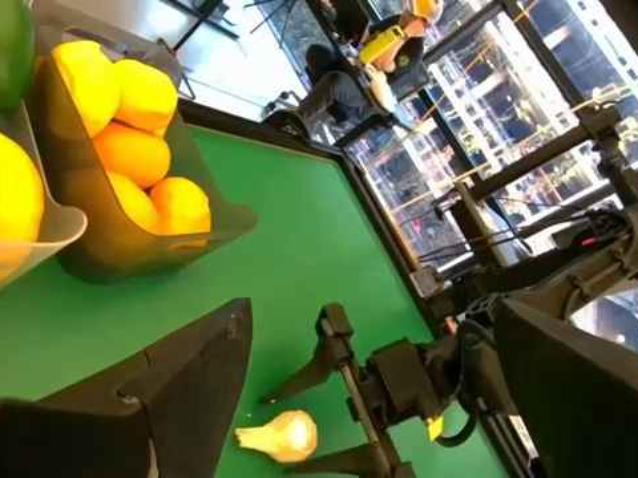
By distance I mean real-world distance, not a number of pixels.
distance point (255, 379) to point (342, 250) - 32.3cm
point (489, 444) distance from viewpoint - 74.7cm
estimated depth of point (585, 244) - 58.8cm
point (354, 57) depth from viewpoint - 209.8cm
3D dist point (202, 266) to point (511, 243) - 97.4cm
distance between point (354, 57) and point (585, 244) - 176.4cm
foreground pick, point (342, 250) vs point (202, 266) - point (202, 266)
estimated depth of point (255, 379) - 38.3cm
